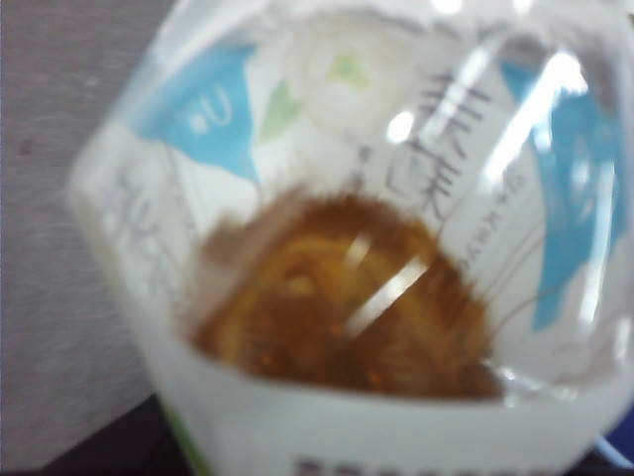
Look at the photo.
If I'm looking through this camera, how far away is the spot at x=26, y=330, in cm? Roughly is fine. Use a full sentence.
In camera coordinates, the spot at x=26, y=330 has a depth of 24 cm.
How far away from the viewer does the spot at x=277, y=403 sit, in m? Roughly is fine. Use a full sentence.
In camera coordinates, the spot at x=277, y=403 has a depth of 0.06 m.
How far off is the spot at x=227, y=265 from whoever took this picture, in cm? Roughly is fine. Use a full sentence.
The spot at x=227, y=265 sits 22 cm from the camera.
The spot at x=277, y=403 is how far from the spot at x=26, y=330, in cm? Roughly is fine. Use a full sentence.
The direct distance between the spot at x=26, y=330 and the spot at x=277, y=403 works out to 23 cm.
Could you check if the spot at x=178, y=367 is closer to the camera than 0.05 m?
no
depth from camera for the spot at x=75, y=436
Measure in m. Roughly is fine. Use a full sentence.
The spot at x=75, y=436 has a depth from the camera of 0.21 m.
